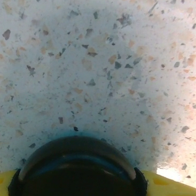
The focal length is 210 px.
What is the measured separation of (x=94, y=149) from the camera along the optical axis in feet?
0.248

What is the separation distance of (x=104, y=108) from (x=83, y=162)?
0.94 inches

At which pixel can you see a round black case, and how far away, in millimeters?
(78, 184), 74 millimeters

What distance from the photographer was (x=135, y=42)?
0.080 meters

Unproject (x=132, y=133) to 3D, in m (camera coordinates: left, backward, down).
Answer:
(-0.014, -0.090, 0.015)

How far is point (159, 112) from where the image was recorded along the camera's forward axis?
3.48 inches

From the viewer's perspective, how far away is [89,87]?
0.083 meters

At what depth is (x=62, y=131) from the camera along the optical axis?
3.39 inches

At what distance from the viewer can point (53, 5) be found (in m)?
0.074

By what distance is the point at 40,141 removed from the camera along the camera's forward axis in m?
0.086

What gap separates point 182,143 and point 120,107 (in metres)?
0.032

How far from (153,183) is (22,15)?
7.9 centimetres

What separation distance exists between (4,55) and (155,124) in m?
0.067

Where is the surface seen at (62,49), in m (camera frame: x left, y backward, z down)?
(0.013, -0.078, -0.018)

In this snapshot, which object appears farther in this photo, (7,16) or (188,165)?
(188,165)

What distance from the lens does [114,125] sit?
3.46 inches

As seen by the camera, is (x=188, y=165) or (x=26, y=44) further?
(x=188, y=165)
